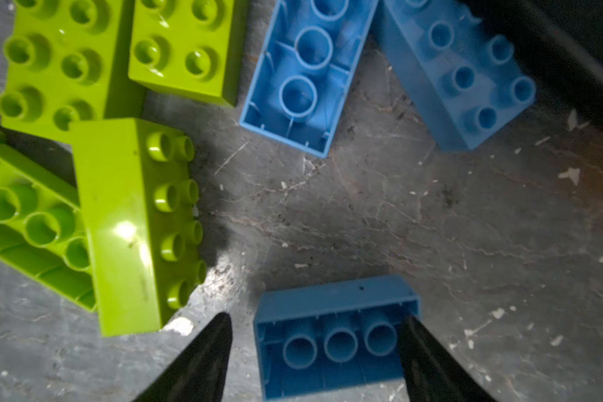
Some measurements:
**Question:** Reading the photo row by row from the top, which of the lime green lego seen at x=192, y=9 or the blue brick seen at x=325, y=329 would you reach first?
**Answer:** the lime green lego

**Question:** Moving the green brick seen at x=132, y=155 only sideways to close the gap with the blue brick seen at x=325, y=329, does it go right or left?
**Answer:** right

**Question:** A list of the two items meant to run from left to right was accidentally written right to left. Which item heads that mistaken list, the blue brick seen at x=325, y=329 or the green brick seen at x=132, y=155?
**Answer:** the blue brick

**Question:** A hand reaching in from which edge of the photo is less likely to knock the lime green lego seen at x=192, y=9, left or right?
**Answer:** right

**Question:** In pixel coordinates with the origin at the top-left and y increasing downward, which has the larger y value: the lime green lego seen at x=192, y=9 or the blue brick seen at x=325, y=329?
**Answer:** the blue brick

